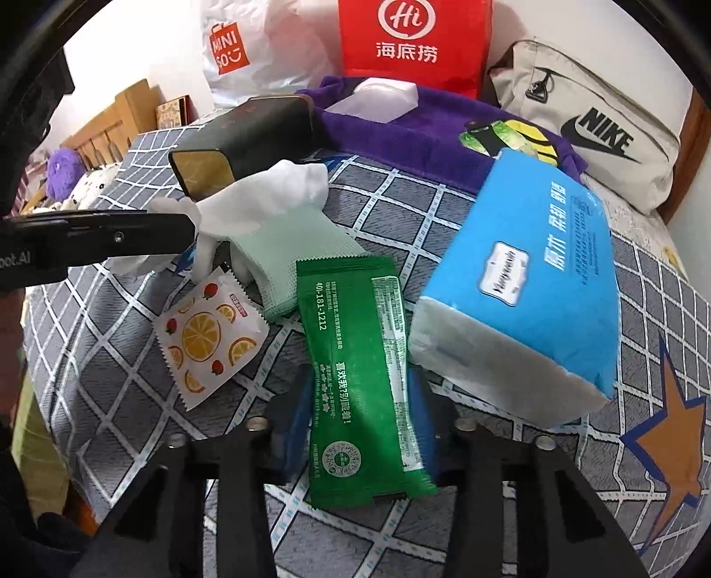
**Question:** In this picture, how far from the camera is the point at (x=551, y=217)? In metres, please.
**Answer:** About 0.104 metres from the camera.

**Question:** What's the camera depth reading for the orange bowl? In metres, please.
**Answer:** This image doesn't seem to have an orange bowl in it.

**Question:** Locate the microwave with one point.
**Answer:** This photo doesn't show any microwave.

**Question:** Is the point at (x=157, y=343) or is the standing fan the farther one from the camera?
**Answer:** I don't see any standing fan in this image.

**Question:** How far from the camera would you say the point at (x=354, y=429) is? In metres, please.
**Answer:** It's 0.108 metres away.

